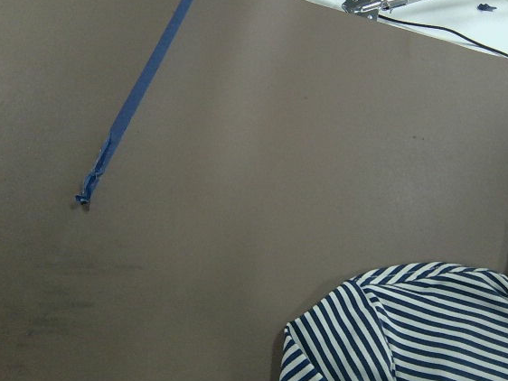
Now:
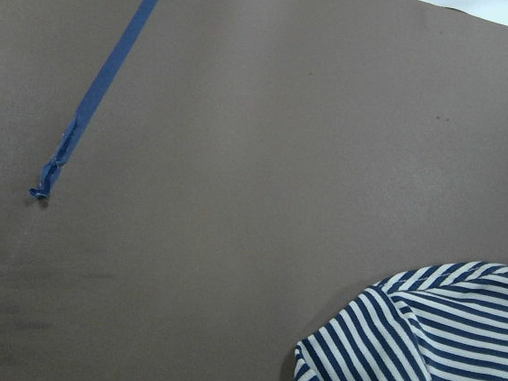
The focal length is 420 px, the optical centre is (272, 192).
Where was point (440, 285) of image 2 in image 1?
[405, 281]
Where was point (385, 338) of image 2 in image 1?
[356, 321]
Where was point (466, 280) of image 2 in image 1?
[427, 277]
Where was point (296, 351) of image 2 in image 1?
[285, 330]
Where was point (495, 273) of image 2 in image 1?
[452, 271]
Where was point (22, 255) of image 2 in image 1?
[69, 249]
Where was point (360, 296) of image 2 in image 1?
[338, 288]
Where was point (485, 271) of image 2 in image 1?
[443, 270]
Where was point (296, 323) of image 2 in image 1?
[286, 308]
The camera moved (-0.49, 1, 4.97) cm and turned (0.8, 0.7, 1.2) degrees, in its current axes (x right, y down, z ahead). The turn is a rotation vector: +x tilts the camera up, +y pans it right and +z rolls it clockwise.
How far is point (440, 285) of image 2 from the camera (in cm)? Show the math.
Same point in image 1: (405, 281)
Lens distortion: small
With the camera's turn undone = (405, 281) rotated by (-0.8, -0.7, -1.2) degrees = (402, 284)
Parallax in x = 402 - 440 = -38 px
Pixels from centre = 402 - 272 = 130 px
Depth = (focal length × move right - pixels from centre × move ahead) / parallax = (420 × (-0.49) - 130 × 4.97) / (-38) = (-205.8 - 646.1) / (-38) = -851.9 / (-38) = 22.4 cm
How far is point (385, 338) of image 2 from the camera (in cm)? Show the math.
Same point in image 1: (356, 321)
Lens distortion: small
With the camera's turn undone = (356, 321) rotated by (-0.8, -0.7, -1.2) degrees = (354, 325)
Parallax in x = 354 - 385 = -31 px
Pixels from centre = 354 - 272 = 82 px
Depth = (focal length × move right - pixels from centre × move ahead) / parallax = (420 × (-0.49) - 82 × 4.97) / (-31) = (-205.8 - 407.54) / (-31) = -613.34 / (-31) = 19.8 cm
